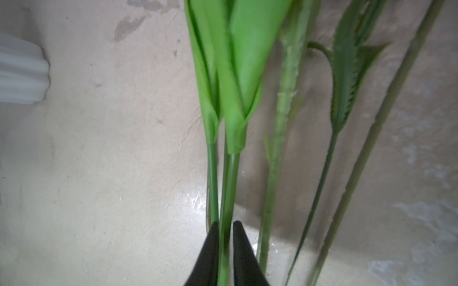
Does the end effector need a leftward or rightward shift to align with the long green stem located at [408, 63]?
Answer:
right
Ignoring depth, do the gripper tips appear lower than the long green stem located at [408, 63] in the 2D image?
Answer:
yes
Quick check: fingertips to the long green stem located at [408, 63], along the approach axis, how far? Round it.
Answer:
3 cm
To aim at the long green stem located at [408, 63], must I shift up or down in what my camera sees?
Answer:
up
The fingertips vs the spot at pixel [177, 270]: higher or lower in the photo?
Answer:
higher
